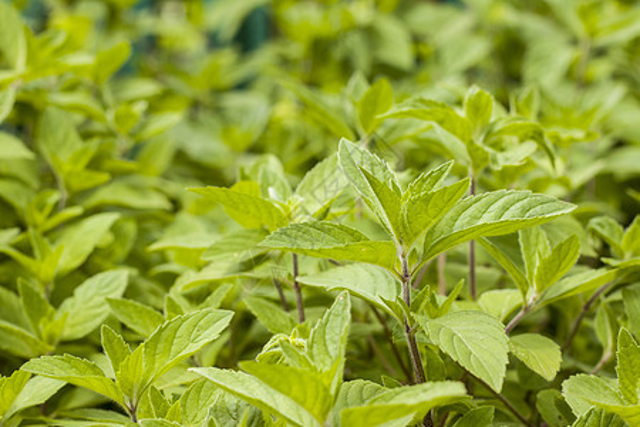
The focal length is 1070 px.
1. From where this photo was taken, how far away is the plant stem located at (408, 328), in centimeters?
36.3 centimeters
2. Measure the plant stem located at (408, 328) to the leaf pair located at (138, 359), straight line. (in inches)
3.6 inches
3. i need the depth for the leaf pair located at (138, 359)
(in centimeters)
36.1 centimeters
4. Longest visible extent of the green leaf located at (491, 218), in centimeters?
5.0 centimeters
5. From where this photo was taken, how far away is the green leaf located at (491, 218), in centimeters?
35.3 centimeters
